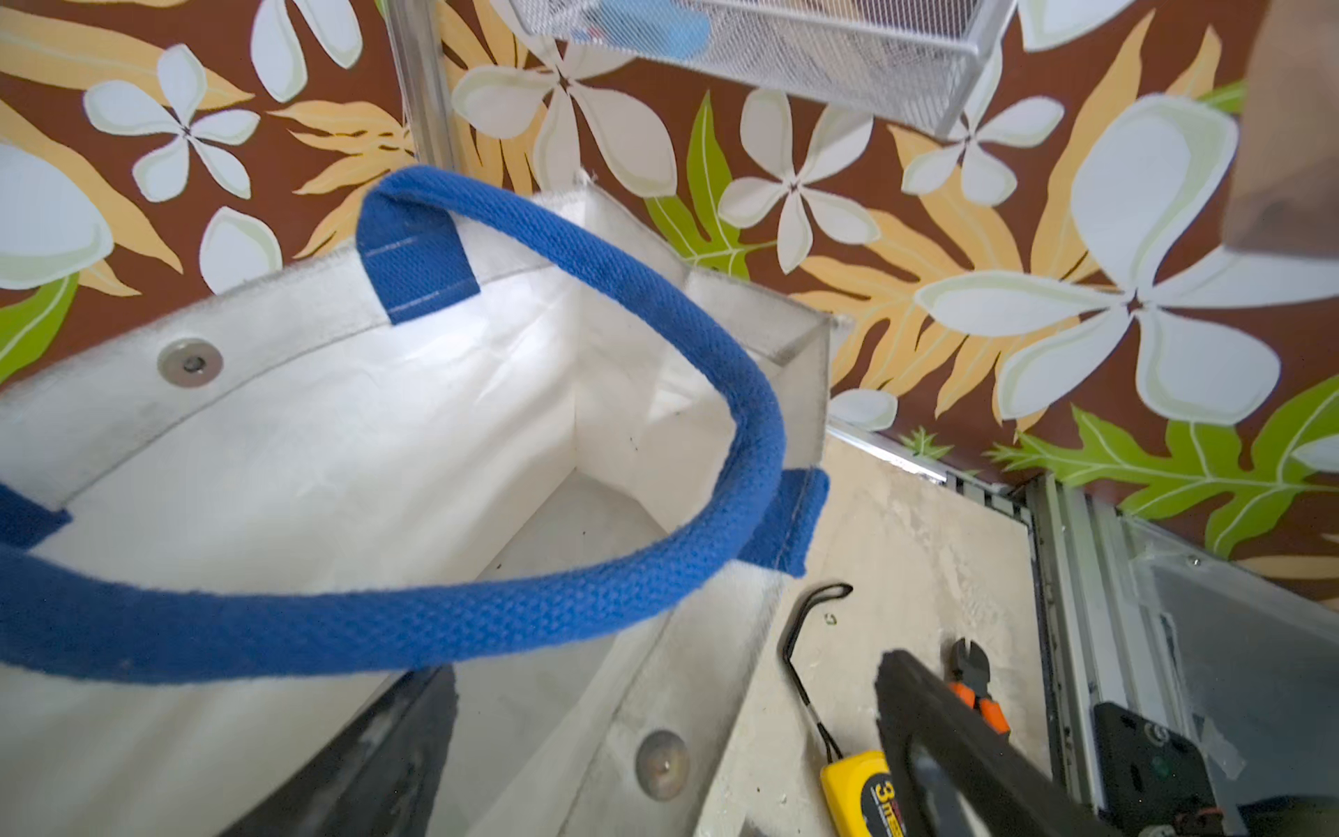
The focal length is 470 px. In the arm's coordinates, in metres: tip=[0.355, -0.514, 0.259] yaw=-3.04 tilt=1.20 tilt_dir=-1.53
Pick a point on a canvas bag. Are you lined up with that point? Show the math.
Canvas bag: pixel (448, 423)
Going straight down, the gripper lands at: (644, 722)
Gap right in the image ≈ -0.098 m
Gap up in the image ≈ 0.128 m
Image right, in the arm's axes = (cos(yaw), sin(yaw)) = (cos(-3.04), sin(-3.04)) = (-0.995, -0.101)
Image up, in the arm's axes = (-sin(yaw), cos(yaw)) = (0.101, -0.995)
Move = gap right · image right + gap up · image up = -0.098 · (-0.995, -0.101) + 0.128 · (0.101, -0.995) = (0.110, -0.117) m
New position = tip + move = (0.355, -0.514) + (0.110, -0.117) = (0.465, -0.631) m
Length of the move = √(0.110² + (-0.117)²) = 0.161 m
Lined up (within 0.02 m)? 0.161 ≥ 0.02, so no
